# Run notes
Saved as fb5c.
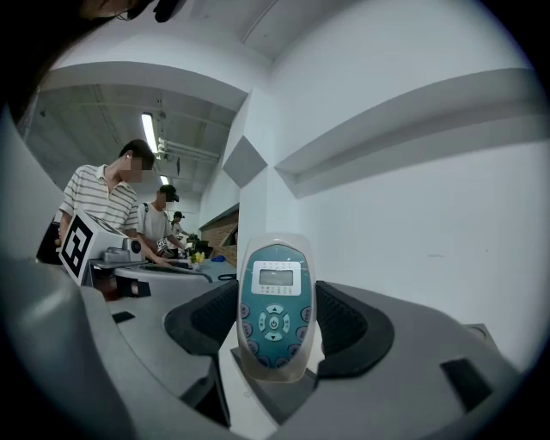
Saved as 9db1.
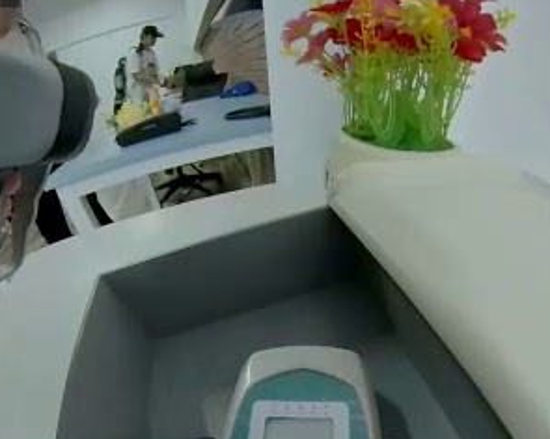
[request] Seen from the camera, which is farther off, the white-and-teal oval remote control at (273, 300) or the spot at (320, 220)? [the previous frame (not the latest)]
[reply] The spot at (320, 220).
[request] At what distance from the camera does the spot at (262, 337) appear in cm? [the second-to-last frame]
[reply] 6.8 cm.
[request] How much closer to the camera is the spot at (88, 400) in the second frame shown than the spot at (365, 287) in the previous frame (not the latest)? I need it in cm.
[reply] 30.3 cm.
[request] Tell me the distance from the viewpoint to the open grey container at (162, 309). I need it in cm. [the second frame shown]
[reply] 14.7 cm.
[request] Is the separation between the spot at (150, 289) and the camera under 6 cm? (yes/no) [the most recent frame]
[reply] No.
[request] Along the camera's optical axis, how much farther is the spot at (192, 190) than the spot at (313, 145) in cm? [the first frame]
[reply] 433.7 cm.
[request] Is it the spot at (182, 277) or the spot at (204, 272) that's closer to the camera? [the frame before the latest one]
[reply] The spot at (182, 277).
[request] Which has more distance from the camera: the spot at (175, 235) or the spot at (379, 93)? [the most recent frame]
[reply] The spot at (175, 235).
